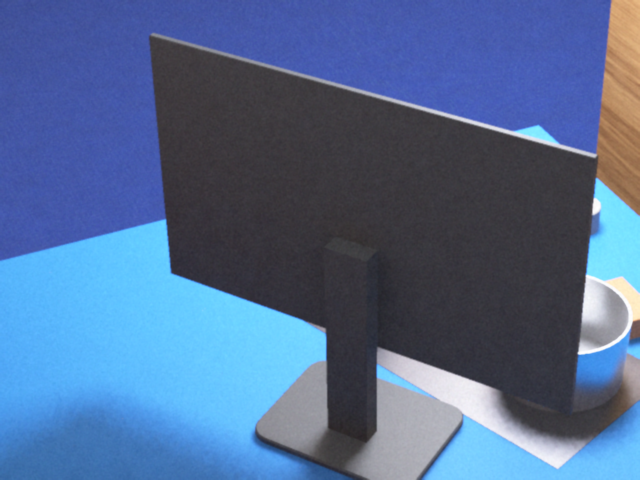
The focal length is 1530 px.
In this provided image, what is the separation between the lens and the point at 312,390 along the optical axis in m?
1.927

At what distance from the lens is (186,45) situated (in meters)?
1.705

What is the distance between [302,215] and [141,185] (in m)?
1.898

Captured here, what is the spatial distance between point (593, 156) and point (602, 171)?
109.0cm

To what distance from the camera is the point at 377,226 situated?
1.692 meters

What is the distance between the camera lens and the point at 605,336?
6.530 ft

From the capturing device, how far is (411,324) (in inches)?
68.57

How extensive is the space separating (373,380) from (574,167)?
16.63 inches

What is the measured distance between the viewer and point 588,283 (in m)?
1.973

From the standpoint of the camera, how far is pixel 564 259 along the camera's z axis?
157.8 cm

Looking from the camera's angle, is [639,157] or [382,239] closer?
[382,239]

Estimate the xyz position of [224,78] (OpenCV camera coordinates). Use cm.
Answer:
(-10.6, -17.9, 169.9)

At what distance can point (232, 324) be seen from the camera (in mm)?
2057

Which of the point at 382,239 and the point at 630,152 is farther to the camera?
the point at 630,152

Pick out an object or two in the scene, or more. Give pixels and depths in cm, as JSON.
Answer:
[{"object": "monitor", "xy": [374, 247], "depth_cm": 171.1}]

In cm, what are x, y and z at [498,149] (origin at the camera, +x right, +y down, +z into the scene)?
(18.1, -9.2, 155.1)

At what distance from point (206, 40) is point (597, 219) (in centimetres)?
217.6

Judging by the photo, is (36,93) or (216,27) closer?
(36,93)
